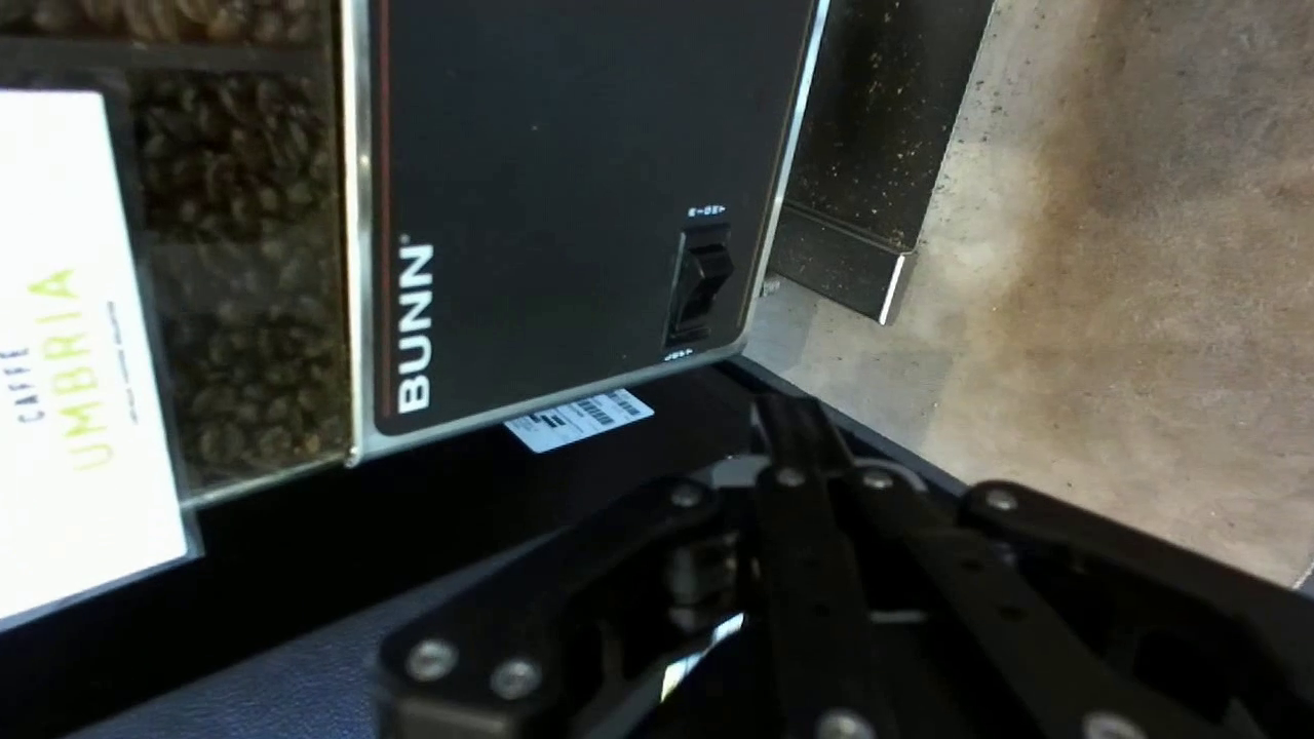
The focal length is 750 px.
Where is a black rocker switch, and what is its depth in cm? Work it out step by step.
Pixel: (704, 255)
Edge pixels: (693, 340), (711, 226)
Apparent size = √((711 − 693)² + (340 − 226)²) = 115 px
True size ≈ 4.1 cm
Depth = focal length × true size / apparent size = 750 × 4.1 / 115 = 26.7 cm
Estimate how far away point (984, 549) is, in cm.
10.1
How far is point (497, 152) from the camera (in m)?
0.183
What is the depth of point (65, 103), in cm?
12.5
